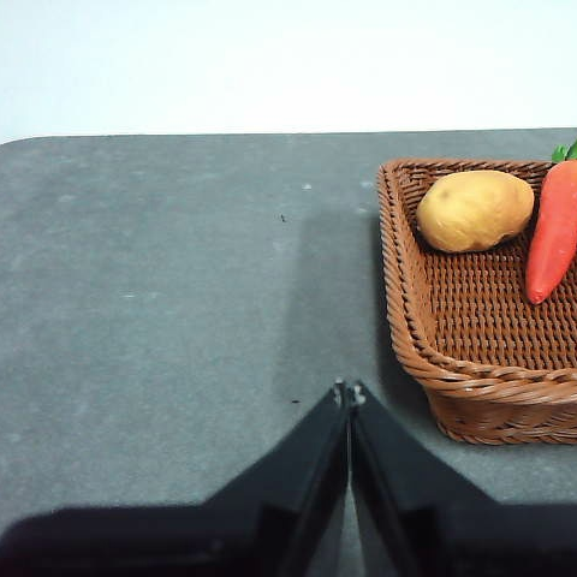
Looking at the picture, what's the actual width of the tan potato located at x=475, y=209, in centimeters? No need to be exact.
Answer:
I'd say 6cm.
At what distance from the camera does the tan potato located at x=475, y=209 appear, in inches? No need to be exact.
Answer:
Roughly 16in from the viewpoint.
